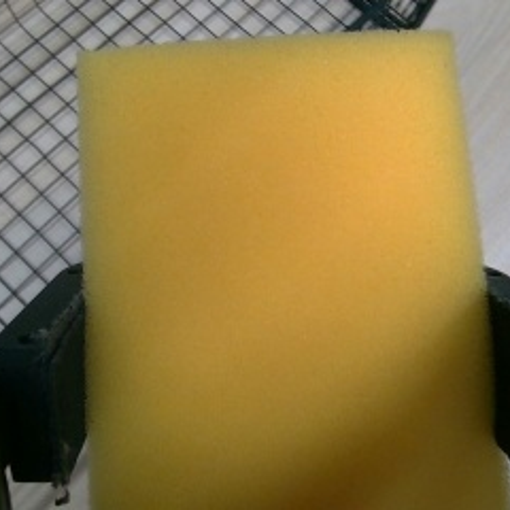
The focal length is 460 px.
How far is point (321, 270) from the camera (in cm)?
7.7
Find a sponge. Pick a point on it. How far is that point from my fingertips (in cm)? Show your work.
Where the fingertips would meet: at (275, 285), depth ≈ 11.4 cm
Sponge: at (279, 264), depth ≈ 7.7 cm
Ahead = object depth − fingertip depth = 7.7 − 11.4 = -3.7 cm
Right of the fingertips ≈ -0.2 cm
Down from the fingertips ≈ -0.6 cm
Total distance = √(ahead² + right² + down²) = √((-3.7)² + (-0.2)² + (-0.6)²) = 3.8 cm
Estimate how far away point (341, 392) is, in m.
0.076
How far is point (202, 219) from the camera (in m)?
0.077
